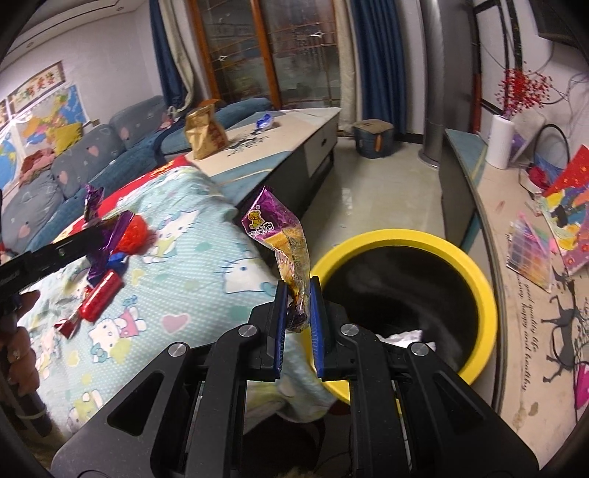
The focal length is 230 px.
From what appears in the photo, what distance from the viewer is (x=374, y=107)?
1590 mm

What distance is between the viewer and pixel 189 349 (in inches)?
2.63

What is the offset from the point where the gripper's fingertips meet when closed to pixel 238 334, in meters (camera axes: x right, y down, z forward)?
(-0.022, 0.000, -0.053)

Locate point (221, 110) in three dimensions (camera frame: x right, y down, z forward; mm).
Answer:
(-678, -1150, 1812)

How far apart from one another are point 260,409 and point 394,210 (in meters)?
1.165

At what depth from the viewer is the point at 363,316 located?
41.6cm

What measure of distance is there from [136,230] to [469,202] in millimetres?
830

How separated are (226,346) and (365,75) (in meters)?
1.975

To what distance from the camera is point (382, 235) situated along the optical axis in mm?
339

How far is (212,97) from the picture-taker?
228.2cm

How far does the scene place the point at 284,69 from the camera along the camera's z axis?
6.325 feet

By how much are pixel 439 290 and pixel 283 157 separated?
710 millimetres

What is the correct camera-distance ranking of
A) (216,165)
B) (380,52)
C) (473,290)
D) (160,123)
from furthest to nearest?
(160,123) > (380,52) > (216,165) > (473,290)

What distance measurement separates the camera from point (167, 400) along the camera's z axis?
42 mm

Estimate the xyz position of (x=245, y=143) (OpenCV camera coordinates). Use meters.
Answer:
(-0.241, -0.456, 1.054)

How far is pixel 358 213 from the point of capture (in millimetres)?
1172

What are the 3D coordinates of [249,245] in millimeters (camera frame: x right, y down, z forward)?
(-65, 16, 327)

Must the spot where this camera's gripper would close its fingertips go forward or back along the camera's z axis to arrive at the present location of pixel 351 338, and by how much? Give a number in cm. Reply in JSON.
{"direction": "back", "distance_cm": 5.5}

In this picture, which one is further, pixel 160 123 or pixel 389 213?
pixel 160 123

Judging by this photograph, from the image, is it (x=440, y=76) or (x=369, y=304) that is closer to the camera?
(x=369, y=304)

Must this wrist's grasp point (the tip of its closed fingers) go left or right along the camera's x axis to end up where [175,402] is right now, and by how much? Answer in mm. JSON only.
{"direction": "left", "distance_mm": 35}

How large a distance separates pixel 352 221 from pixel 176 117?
2.304 m

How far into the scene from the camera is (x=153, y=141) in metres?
1.825

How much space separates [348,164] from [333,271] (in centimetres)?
140.9

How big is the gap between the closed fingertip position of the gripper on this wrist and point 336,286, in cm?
21.9

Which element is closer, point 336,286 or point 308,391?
point 308,391

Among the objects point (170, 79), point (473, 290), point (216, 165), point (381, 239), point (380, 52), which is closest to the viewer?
point (473, 290)
